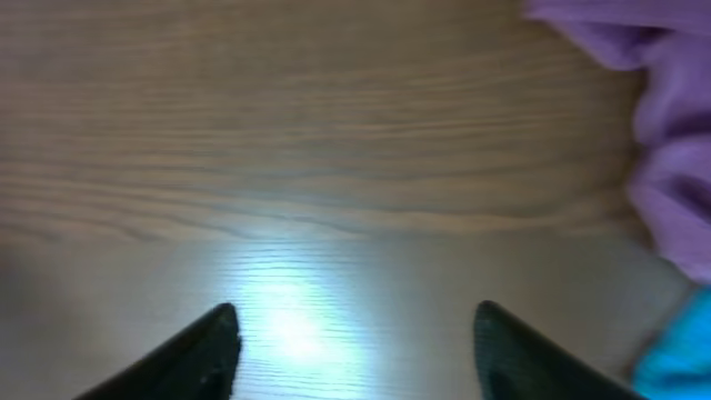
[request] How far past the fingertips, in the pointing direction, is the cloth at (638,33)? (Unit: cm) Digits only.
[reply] 17.3
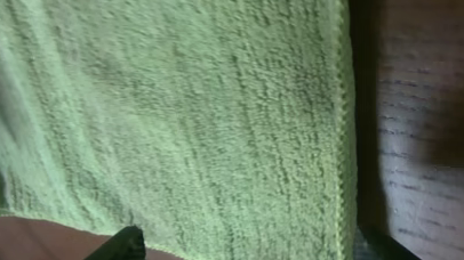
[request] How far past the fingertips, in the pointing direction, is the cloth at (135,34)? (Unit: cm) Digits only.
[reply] 7.0
